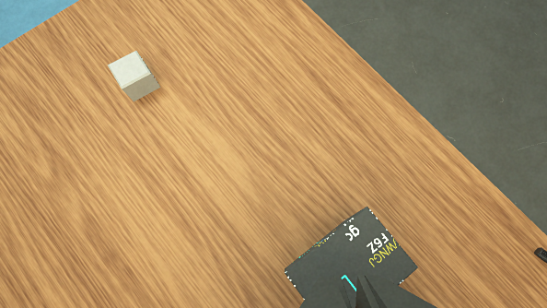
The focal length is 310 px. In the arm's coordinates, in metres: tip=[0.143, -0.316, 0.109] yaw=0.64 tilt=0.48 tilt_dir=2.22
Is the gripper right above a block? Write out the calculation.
Block: pixel (133, 76)
Where the gripper would land: (318, 275)
Gap right in the picture: about -0.145 m
Gap up in the picture: about 0.162 m
Picture right, in the arm's axes = (cos(yaw), sin(yaw)) = (cos(0.64), sin(0.64)) = (0.802, 0.597)
Picture up, in the arm's axes = (-sin(yaw), cos(yaw)) = (-0.597, 0.802)
Move = gap right * picture right + gap up * picture up = -0.145 * (0.802, 0.597) + 0.162 * (-0.597, 0.802) = (-0.213, 0.043) m
Goal = tip + move = (0.143, -0.316) + (-0.213, 0.043) = (-0.070, -0.273) m
Length of the move = sqrt((-0.213)^2 + 0.043^2) = 0.217 m
Lined up (within 0.02 m)? 0.217 >= 0.02, so no
